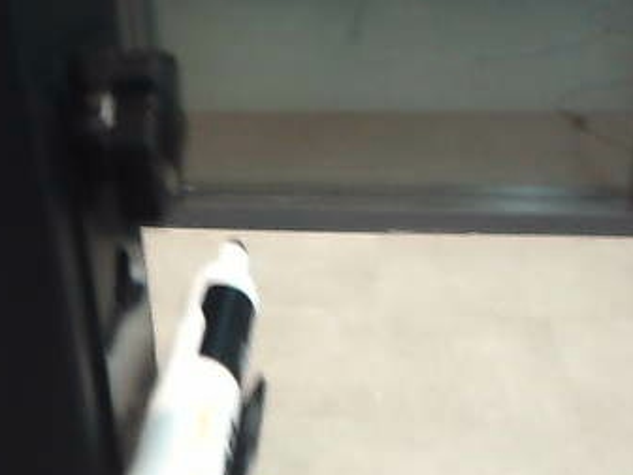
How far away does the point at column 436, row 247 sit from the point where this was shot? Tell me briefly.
The point at column 436, row 247 lies at roughly 1.81 meters from the camera.
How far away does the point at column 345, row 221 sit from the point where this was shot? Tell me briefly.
The point at column 345, row 221 lies at roughly 1.86 meters from the camera.
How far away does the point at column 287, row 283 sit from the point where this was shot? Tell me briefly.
The point at column 287, row 283 lies at roughly 1.69 meters from the camera.
